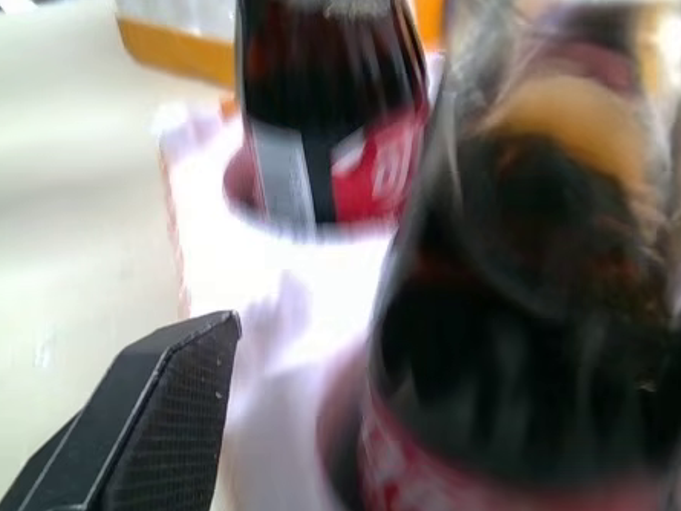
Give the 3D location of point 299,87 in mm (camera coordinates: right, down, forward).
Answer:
(-10, -41, 150)

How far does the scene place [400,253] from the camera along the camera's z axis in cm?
8.4

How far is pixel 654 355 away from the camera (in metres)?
0.072

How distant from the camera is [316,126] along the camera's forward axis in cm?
15.1

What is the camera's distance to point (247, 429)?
0.107 meters

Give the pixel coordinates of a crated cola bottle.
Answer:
(547, 387)

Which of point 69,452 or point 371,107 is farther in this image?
point 371,107

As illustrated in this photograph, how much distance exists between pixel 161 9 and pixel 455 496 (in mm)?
404

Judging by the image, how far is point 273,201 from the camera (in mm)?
159

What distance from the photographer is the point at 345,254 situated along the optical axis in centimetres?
14.7

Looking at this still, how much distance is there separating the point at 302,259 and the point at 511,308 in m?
0.081

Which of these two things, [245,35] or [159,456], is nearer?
[159,456]

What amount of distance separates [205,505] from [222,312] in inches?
1.15

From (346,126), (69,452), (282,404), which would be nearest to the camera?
(69,452)

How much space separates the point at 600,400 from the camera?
70 mm

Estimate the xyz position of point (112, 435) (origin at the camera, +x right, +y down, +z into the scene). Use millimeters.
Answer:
(-23, 19, 61)

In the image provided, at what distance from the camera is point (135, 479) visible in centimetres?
6.1

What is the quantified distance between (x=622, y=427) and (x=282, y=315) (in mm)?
75
